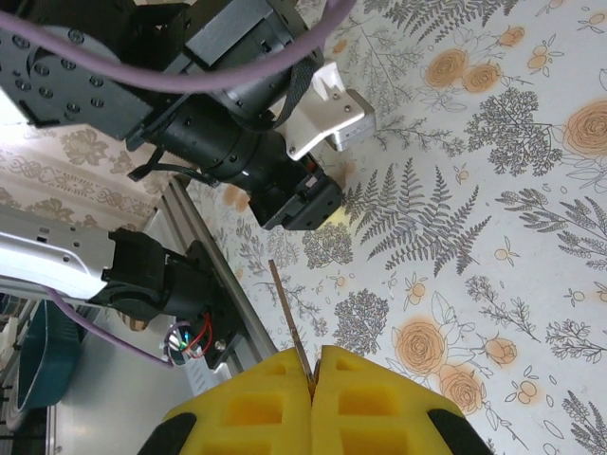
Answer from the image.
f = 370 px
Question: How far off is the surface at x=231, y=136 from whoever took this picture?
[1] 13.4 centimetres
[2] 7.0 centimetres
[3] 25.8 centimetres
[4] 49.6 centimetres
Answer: 3

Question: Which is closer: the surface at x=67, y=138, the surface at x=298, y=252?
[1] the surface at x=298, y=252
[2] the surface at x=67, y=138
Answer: 1

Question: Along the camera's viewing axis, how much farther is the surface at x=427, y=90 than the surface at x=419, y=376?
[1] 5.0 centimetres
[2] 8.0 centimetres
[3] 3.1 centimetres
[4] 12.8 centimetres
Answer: 2

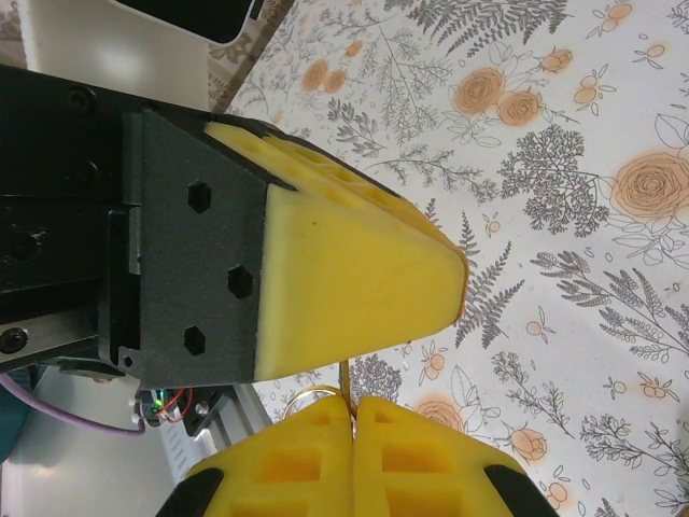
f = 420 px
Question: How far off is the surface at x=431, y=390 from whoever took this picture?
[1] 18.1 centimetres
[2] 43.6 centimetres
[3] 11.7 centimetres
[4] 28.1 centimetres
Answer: 4

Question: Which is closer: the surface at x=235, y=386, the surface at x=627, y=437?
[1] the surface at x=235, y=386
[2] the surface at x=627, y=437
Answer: 2

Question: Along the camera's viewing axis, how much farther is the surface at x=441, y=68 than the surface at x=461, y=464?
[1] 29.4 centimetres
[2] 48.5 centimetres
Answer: 1

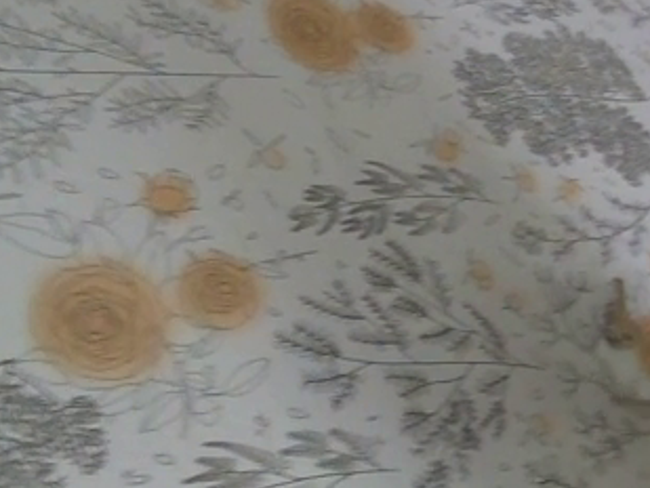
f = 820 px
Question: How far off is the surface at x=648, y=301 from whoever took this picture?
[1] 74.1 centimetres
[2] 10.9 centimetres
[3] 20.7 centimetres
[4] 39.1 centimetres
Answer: 4

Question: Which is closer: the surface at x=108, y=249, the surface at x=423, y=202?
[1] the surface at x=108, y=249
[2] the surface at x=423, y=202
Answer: 1

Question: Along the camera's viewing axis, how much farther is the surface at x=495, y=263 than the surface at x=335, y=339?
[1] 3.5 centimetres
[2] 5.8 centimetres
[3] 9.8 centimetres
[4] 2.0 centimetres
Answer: 2

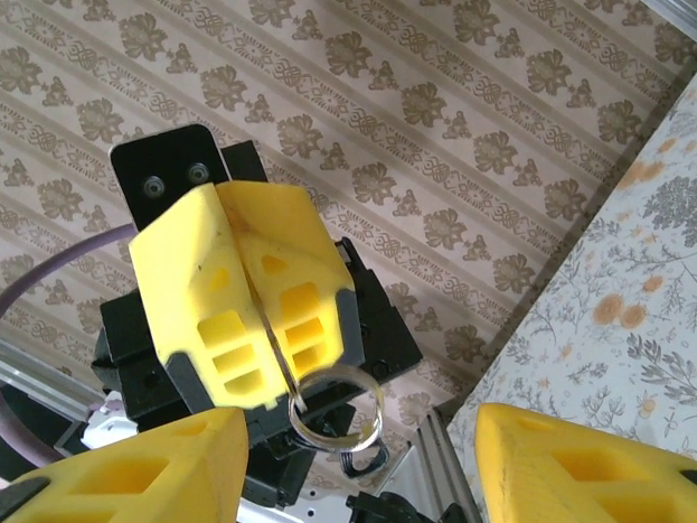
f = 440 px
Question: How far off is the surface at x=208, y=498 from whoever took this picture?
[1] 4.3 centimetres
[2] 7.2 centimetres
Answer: 2

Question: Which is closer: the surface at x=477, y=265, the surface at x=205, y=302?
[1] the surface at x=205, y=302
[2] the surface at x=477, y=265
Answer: 1

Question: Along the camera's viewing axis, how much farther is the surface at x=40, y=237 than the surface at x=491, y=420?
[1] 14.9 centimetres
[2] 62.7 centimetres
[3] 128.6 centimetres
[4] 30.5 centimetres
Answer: 2

